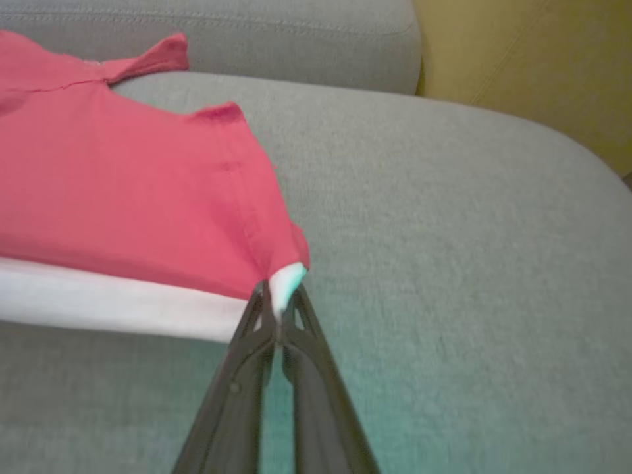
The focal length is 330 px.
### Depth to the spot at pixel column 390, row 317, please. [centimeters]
roughly 14.9 cm

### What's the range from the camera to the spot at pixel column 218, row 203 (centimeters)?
roughly 14.3 cm

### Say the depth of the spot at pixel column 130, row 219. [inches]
roughly 5.2 in

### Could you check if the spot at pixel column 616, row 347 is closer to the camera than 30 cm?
yep

